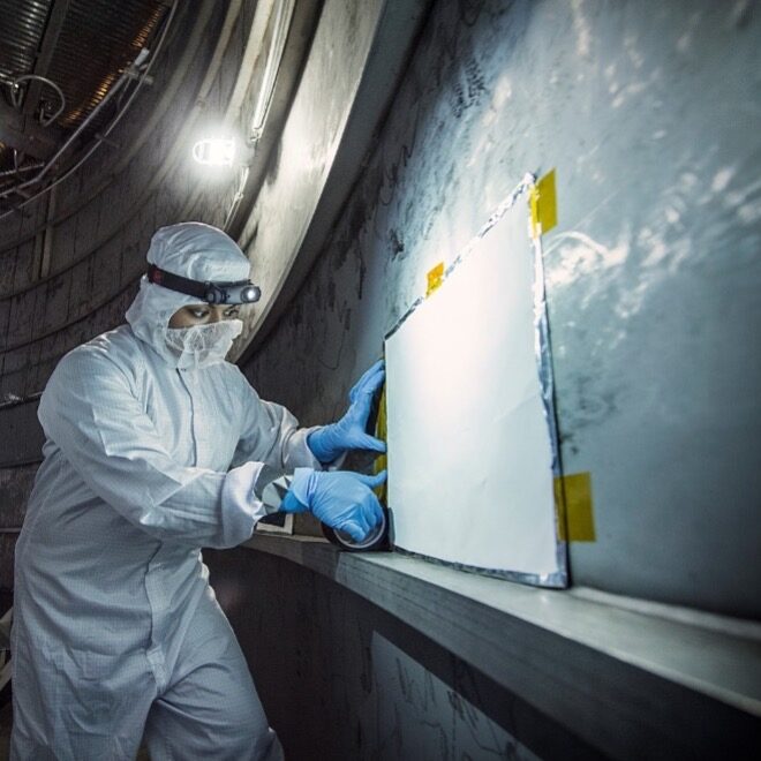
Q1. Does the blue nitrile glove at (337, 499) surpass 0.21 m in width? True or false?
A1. False

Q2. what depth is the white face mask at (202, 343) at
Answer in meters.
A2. 1.5 m

